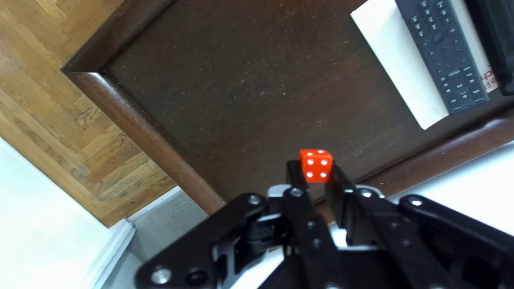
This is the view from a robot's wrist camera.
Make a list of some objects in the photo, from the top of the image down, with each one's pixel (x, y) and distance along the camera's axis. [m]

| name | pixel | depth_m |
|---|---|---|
| white paper envelope | [381, 22] | 0.355 |
| black remote control | [434, 26] | 0.325 |

